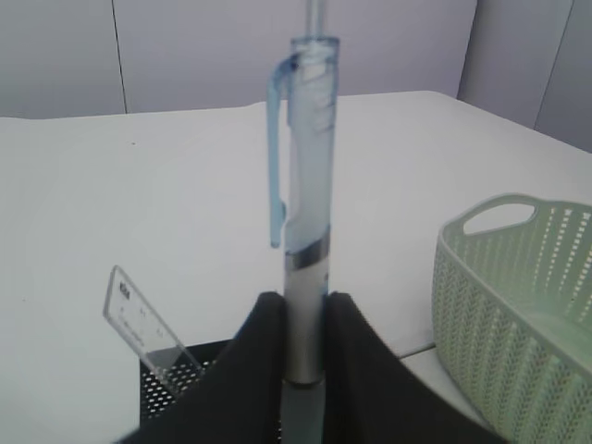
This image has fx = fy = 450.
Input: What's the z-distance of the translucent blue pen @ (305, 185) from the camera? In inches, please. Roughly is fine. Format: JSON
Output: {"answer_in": 4}
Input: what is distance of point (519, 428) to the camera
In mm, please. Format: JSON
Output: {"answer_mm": 238}
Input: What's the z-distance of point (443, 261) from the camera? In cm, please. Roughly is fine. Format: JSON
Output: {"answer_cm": 27}
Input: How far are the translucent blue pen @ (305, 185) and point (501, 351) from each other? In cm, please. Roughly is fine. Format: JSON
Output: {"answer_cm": 19}
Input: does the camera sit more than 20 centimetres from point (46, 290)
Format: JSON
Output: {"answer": true}
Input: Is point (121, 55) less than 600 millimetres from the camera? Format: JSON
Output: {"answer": false}
